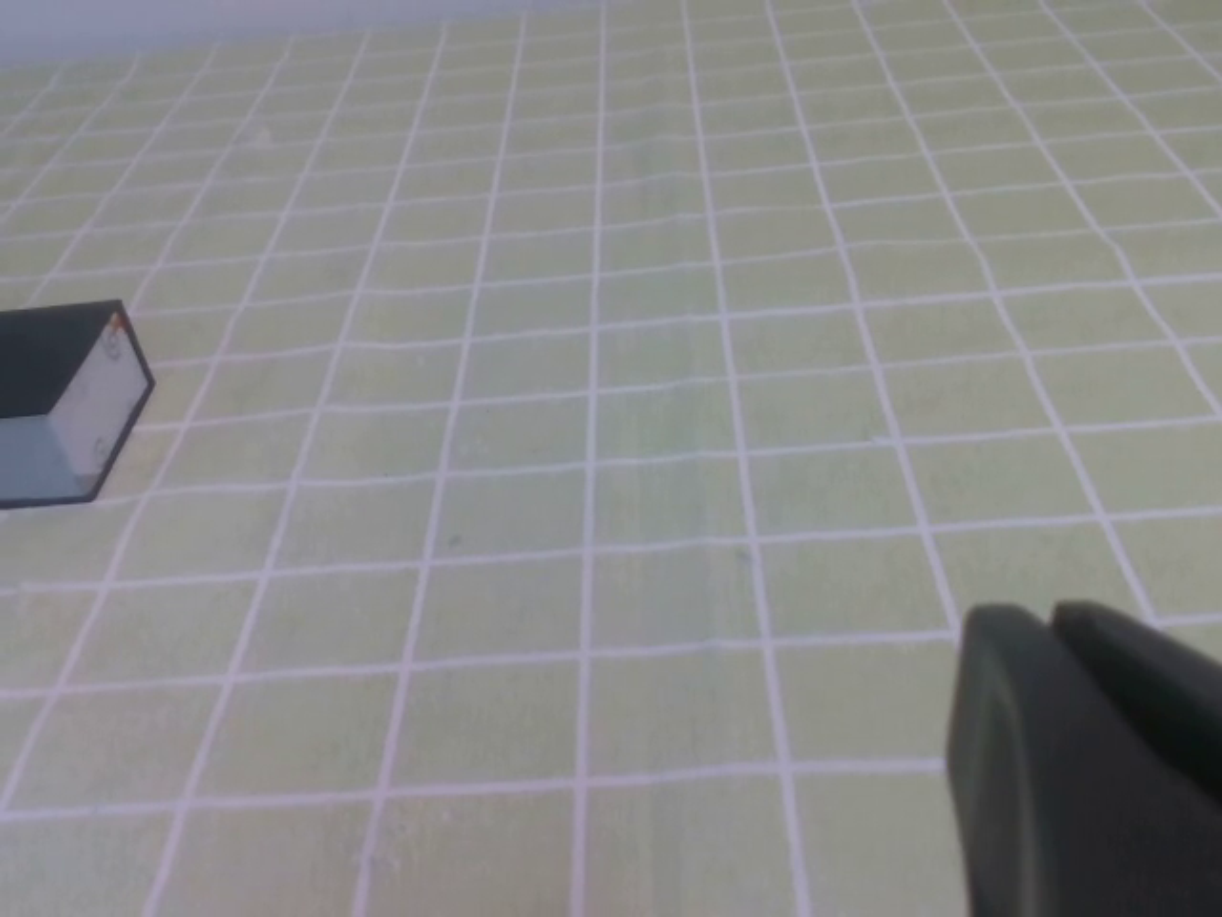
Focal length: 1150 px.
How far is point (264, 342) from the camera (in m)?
0.447
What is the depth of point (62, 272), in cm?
51.2
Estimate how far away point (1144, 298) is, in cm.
41.3
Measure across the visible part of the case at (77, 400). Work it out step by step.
Physical size ≈ 7.2 cm
Opposite edges: (77, 304), (77, 501)
Size in pixels = 501 - 304 = 197 px
